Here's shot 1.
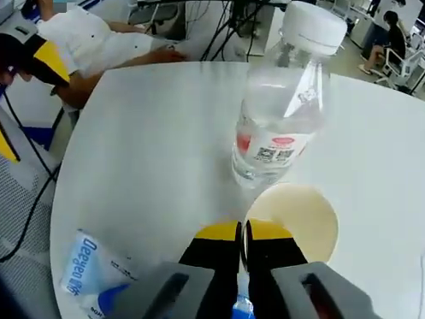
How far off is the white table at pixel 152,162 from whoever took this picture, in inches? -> It's about 8 in away.
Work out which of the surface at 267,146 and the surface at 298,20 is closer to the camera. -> The surface at 298,20.
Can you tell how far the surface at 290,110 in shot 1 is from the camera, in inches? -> Its depth is about 3 in.
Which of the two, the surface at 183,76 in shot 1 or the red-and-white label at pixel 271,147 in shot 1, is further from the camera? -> It would be the surface at 183,76 in shot 1.
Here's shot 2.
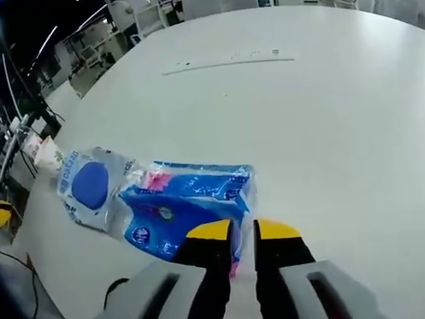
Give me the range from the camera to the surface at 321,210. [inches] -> 6 in.
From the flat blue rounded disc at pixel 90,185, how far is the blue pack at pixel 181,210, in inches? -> ~8 in
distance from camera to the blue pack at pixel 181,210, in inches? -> Approximately 6 in.
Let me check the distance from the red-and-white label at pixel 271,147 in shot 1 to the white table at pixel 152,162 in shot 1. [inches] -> Best guess: 6 in.
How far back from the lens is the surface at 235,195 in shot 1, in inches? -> 8 in or so.
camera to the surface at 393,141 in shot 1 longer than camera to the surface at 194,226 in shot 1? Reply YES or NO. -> YES
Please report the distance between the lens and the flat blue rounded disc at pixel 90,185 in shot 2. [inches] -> 10 in.
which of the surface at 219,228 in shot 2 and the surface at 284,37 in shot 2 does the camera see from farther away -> Looks like the surface at 284,37 in shot 2.
